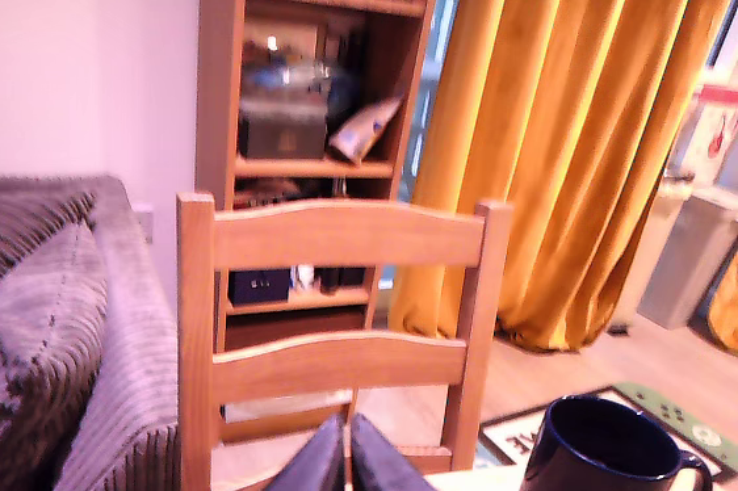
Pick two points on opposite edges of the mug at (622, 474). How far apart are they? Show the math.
True size ~ 11.4 cm
Edges: (527, 469), (710, 479)
Size in the image = sqrt((710 - 527)**2 + (479 - 469)**2) = 183 px
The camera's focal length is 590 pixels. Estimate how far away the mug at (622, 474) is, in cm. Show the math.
Depth = focal length * true size / size in the image = 590 * 11.4 / 183 = 36.8 cm
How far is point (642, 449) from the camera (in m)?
0.393
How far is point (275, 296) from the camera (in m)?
1.349
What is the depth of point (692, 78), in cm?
160.0
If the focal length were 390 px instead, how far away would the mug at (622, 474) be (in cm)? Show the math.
Depth = focal length * true size / size in the image = 390 * 11.4 / 183 = 24.3 cm
